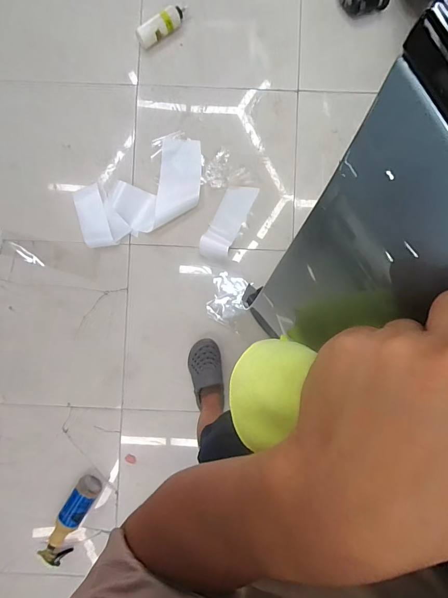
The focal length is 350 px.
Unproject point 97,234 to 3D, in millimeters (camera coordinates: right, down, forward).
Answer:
(-409, -208, 1136)

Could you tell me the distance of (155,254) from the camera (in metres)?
1.211

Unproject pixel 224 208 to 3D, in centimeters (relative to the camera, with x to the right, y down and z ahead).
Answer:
(0.1, -31.2, 121.3)

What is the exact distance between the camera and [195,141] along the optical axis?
1.210 meters

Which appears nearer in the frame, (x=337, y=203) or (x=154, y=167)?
(x=337, y=203)

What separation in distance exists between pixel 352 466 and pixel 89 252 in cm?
120.7

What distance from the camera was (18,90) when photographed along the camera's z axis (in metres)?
1.210

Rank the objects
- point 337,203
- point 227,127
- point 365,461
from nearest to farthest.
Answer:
1. point 365,461
2. point 337,203
3. point 227,127

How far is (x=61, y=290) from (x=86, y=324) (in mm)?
145

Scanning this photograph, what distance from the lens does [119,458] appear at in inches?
50.30

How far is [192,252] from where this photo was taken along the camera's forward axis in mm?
1257

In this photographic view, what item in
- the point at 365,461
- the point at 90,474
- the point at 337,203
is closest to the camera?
the point at 365,461

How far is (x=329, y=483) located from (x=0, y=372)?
1371 millimetres

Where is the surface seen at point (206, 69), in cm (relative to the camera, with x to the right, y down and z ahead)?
(-6.4, -81.4, 124.4)

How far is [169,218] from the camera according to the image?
3.934ft

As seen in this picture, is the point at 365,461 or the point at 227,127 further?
the point at 227,127

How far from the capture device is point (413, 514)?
4.98 inches

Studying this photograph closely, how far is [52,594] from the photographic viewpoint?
152.6 centimetres

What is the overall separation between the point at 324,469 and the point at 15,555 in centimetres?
189.0

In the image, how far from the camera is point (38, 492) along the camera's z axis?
4.355ft

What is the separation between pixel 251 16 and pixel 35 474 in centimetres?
184.8

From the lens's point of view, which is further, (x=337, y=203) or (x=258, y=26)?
(x=258, y=26)

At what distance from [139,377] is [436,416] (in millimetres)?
1244
